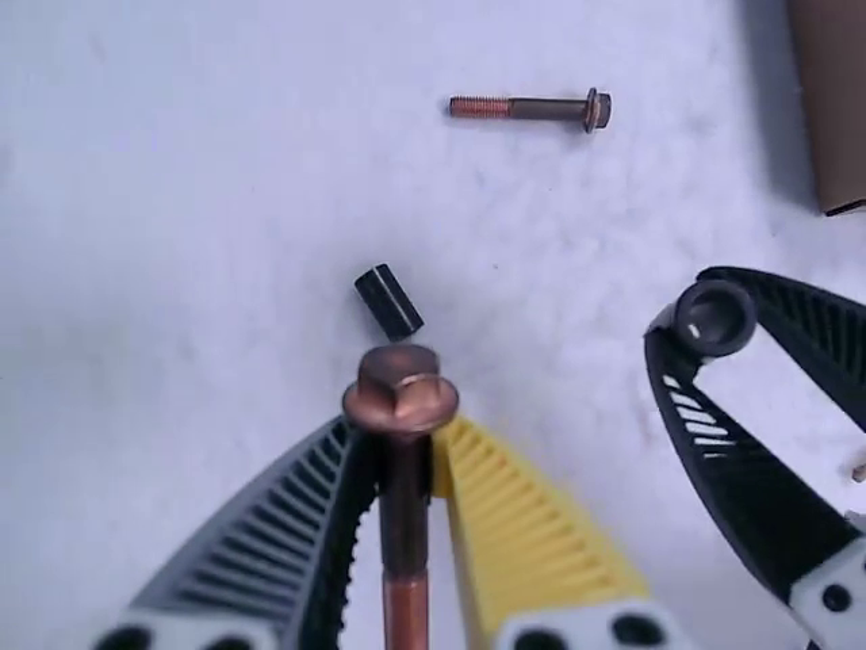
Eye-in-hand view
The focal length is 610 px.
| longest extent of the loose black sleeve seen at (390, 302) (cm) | 4 |
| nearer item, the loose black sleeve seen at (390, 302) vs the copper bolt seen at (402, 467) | copper bolt |
